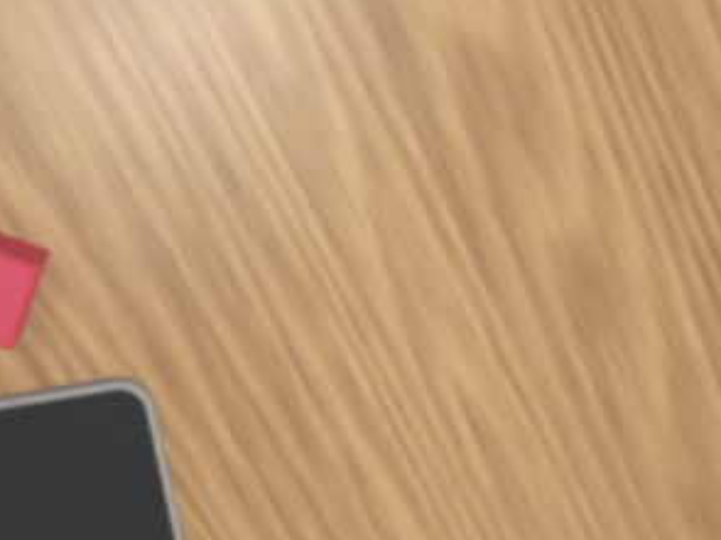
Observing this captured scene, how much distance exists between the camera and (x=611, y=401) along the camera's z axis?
43.4cm

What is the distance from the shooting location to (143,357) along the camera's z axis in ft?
1.38

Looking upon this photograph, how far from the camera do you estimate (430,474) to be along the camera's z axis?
43.8 centimetres

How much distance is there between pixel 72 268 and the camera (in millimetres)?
412

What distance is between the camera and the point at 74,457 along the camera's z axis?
421 millimetres

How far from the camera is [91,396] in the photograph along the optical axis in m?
0.42

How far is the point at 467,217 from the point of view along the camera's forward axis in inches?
16.29
